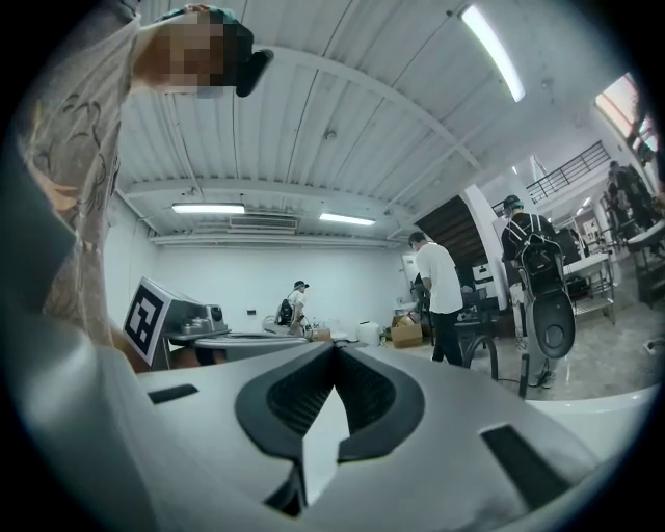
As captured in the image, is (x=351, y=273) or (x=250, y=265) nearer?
(x=250, y=265)

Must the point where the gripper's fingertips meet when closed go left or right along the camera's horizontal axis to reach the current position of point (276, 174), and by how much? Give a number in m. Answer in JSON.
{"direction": "left", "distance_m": 0.790}

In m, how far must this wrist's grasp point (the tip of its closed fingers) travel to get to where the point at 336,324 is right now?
3.409

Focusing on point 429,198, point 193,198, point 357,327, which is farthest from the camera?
point 357,327

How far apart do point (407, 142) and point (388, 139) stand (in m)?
0.295

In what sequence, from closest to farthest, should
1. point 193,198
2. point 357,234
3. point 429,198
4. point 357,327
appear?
point 193,198 → point 429,198 → point 357,327 → point 357,234

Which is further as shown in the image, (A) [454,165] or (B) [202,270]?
(B) [202,270]

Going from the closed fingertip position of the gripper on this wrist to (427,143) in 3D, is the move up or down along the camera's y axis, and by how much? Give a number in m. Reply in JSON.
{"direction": "up", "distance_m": 1.705}

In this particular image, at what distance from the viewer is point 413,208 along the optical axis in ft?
10.557

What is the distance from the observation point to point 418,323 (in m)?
2.575

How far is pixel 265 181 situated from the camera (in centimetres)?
203.9

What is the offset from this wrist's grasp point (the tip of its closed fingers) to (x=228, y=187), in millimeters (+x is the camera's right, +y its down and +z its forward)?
(-1444, -1110, 1690)

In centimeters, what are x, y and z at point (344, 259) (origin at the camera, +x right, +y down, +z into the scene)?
(28.6, -12.9, 405.2)

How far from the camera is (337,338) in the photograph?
2.804 metres

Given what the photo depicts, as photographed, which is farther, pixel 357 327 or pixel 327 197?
pixel 357 327

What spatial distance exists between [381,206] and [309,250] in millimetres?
1954

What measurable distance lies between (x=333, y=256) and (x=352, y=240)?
63.4 centimetres

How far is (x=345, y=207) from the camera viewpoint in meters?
2.992

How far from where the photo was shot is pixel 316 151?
1.710 m

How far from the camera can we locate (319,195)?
2.332 m

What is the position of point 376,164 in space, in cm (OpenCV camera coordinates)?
(63.1, -145.5, 202.6)

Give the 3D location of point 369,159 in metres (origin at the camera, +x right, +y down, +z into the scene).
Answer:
(0.501, -1.463, 1.924)

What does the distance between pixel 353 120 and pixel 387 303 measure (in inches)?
159.45

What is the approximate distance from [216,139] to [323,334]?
10.231ft

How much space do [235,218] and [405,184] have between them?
3.092 meters

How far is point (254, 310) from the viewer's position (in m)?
2.951

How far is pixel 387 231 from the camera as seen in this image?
4246mm
